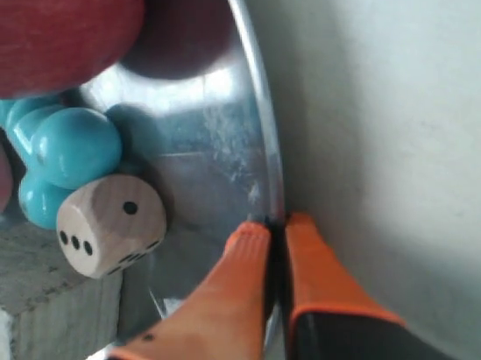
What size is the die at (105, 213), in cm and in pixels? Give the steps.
True size ≈ 3.1 cm
Edges: (90, 182), (131, 264)
Size in the image = √((131 − 90)² + (264 − 182)²) = 92 px
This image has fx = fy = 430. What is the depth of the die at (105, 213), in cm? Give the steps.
Depth = focal length × true size / size in the image = 430 × 3.1 / 92 = 14.5 cm
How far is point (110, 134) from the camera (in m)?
0.157
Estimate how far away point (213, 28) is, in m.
0.124
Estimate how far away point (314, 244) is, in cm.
9.7
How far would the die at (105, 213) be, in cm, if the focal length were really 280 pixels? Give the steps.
Depth = focal length × true size / size in the image = 280 × 3.1 / 92 = 9.4 cm
